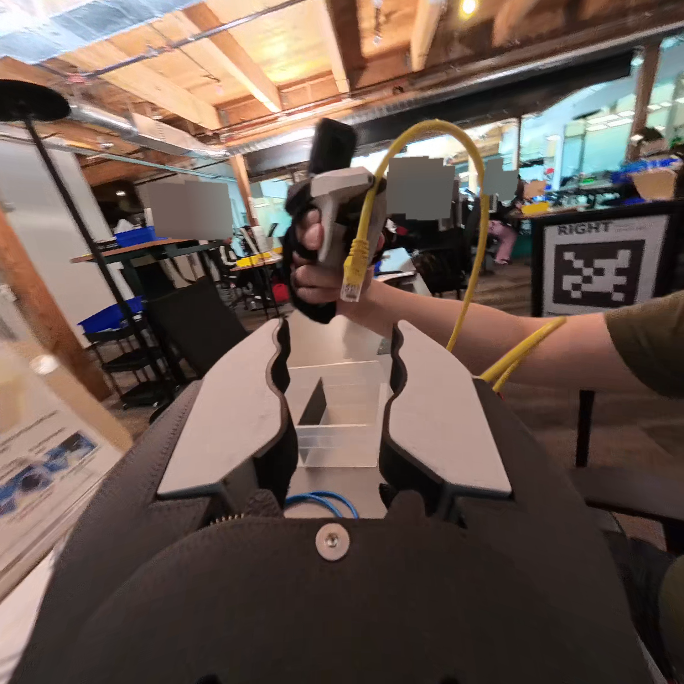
What is the distance between the spot at (399,267) and the black-and-white square marker board at (599,270), measured point to point?
=> roughly 153 centimetres
What's the camera depth reading for the spot at (521,285)?
=> roughly 337 centimetres
The spot at (268,299) is how far from the spot at (290,571)?
=> roughly 497 centimetres
Is it the black-and-white square marker board at (599,270) or the spot at (268,299) that's farther from the camera?
=> the spot at (268,299)
How long would a straight line from the spot at (92,465) to the spot at (316,60) be?
=> roughly 615 centimetres
If I'm looking through this camera, how far away is the spot at (316,60)?
=> roughly 449 centimetres
Identify the one closer to the camera: the spot at (92,465) or the spot at (0,42).
=> the spot at (92,465)
